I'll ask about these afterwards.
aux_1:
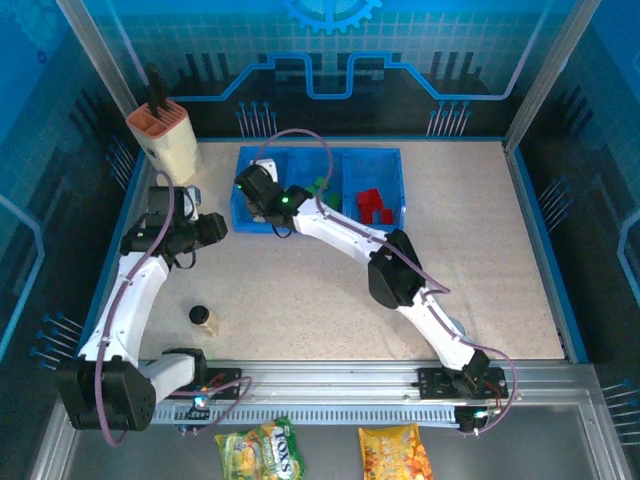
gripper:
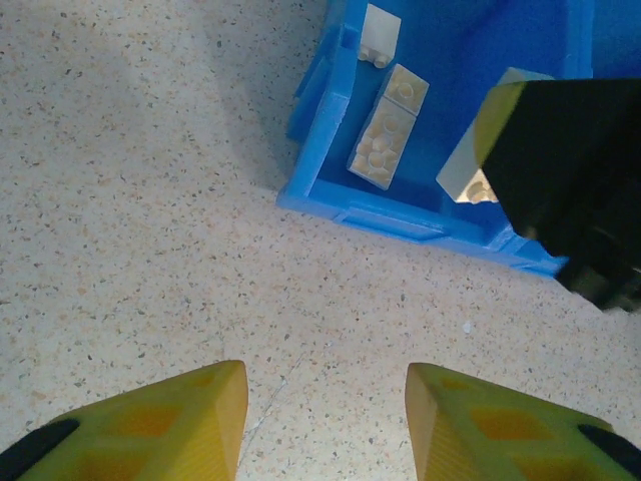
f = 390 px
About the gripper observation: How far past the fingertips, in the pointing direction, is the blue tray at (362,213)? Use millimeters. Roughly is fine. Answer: 158 millimetres
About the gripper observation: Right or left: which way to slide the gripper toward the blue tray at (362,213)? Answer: Right
